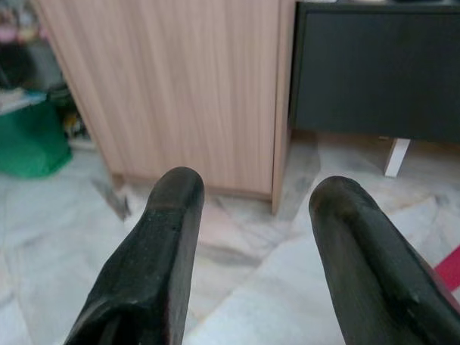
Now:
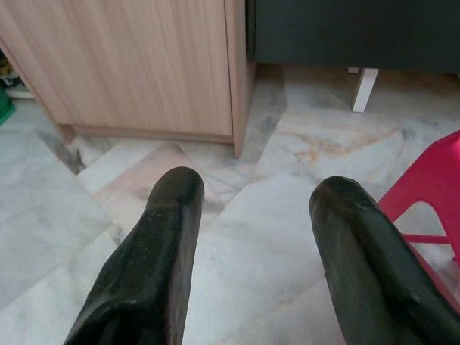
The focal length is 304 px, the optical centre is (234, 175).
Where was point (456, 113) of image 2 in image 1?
out of view
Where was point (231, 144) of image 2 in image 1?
[269, 201]
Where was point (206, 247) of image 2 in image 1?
[242, 301]
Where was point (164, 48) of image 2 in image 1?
[218, 115]
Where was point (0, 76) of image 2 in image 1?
[65, 126]
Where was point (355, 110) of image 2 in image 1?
[387, 175]
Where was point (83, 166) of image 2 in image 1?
[129, 213]
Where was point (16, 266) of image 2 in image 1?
[62, 305]
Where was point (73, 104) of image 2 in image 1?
[128, 157]
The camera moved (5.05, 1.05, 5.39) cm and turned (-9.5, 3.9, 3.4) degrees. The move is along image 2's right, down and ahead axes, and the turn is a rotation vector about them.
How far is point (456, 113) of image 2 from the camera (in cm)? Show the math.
Match in image 1: out of view, so can't triangulate
Depth: about 96.0 cm
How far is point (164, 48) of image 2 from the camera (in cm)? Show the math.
Match in image 1: (218, 115)
Lens distortion: small
Corrected for the turn = (218, 115) rotated by (9.5, -3.9, -3.4) degrees = (191, 62)
Parallax in x = 191 - 164 = 27 px
Pixels from centre = 191 - 234 = -43 px
Depth = (focal length * move right - pixels from centre * move ahead) / parallax = (304 * 5.05 - (-43) * 5.39) / 27 = (1535.2 - (-231.77)) / 27 = 1766.97 / 27 = 65.4 cm
